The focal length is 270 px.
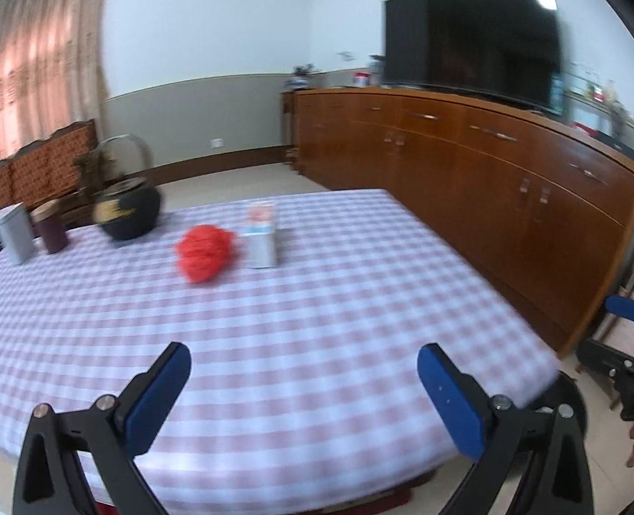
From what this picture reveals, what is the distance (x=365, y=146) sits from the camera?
57.50 inches

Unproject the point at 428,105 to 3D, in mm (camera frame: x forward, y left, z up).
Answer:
(991, -507, 680)

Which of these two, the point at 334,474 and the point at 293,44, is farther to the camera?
the point at 293,44

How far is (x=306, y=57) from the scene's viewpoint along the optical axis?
2.221 m

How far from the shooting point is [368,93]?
4.203 ft

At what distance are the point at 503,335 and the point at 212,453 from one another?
0.298m

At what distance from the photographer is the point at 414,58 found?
1.192 m

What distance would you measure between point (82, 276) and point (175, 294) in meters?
0.202

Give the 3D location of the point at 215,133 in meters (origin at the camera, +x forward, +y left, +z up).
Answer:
(2.239, 0.942, 1.186)

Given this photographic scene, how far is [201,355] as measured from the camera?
0.218 meters

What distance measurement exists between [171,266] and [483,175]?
3.512 feet

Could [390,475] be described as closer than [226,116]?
Yes

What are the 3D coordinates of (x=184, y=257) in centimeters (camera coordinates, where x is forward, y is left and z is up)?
(29.6, 15.8, 0.1)

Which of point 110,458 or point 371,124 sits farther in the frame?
point 371,124

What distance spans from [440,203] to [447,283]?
937 millimetres

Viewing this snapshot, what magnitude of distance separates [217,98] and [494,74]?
221.4 centimetres

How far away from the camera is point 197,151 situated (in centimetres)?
224.3

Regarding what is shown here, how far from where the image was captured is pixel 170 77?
1.752m

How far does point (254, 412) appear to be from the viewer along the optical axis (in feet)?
0.576

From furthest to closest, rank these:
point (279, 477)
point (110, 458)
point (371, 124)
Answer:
point (371, 124)
point (279, 477)
point (110, 458)

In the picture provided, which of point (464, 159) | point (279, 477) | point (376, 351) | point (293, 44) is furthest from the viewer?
point (293, 44)

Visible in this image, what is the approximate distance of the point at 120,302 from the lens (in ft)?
0.881

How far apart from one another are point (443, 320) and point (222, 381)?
224 mm
